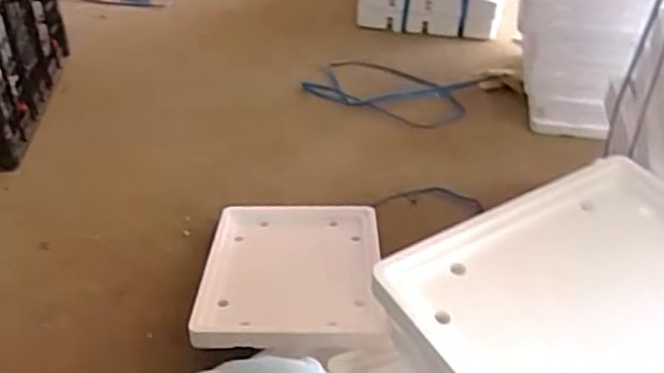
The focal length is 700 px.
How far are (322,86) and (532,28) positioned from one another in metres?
0.459

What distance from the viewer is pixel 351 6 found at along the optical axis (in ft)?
5.593

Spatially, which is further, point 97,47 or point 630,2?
point 97,47

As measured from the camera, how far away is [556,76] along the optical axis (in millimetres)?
1347

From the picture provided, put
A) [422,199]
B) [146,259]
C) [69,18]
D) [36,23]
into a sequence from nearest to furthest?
[146,259] → [422,199] → [36,23] → [69,18]

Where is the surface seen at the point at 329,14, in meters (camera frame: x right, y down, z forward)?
(-0.006, -0.427, 1.717)

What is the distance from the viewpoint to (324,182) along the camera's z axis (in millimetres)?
1401

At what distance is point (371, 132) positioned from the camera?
144.4cm

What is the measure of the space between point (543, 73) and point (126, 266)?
850mm

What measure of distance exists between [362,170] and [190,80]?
0.512 metres

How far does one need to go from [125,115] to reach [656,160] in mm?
1110

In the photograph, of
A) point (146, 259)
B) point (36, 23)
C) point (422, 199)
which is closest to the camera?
point (146, 259)

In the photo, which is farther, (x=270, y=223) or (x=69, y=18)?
(x=69, y=18)

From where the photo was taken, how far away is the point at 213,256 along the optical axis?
44.01 inches

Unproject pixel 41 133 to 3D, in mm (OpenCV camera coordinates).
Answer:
(-608, -111, 1427)

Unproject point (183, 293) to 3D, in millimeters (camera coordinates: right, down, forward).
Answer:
(-233, 168, 1081)

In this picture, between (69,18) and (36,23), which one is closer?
(36,23)

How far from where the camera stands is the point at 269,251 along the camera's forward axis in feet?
3.726

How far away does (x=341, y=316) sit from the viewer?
3.135ft

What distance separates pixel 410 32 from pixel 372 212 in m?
0.703

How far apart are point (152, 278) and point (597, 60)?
2.908ft

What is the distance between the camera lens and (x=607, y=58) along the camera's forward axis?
4.224 ft

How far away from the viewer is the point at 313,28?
1.718 m
